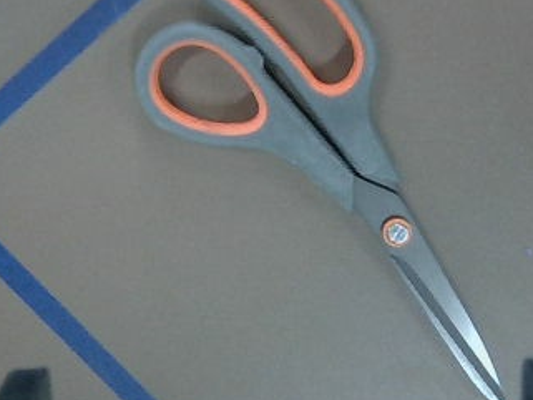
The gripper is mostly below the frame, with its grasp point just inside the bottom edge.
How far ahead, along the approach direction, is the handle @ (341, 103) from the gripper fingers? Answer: Around 116 millimeters
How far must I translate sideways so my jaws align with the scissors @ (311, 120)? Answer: Right: 18 millimeters
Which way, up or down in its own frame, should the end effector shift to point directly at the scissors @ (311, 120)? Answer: Up
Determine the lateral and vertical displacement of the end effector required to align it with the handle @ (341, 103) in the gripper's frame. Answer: Right: 28 millimeters and up: 47 millimeters
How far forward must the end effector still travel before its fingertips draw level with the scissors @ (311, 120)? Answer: Around 125 millimeters
